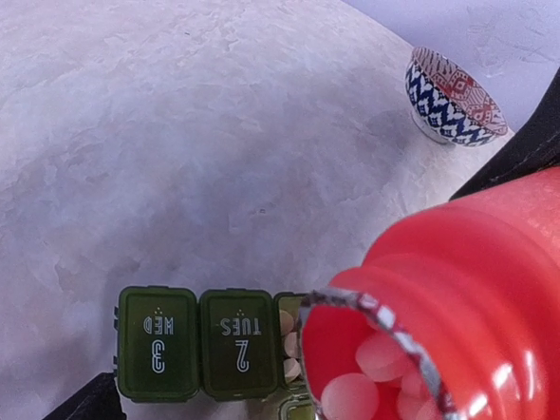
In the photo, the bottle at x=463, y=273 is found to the right of the gripper.
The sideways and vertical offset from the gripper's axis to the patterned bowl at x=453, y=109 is 0.15 metres to the right and 0.07 metres up.
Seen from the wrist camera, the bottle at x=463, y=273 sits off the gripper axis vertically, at 0.07 metres up.
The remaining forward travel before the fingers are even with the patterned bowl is 0.18 metres.
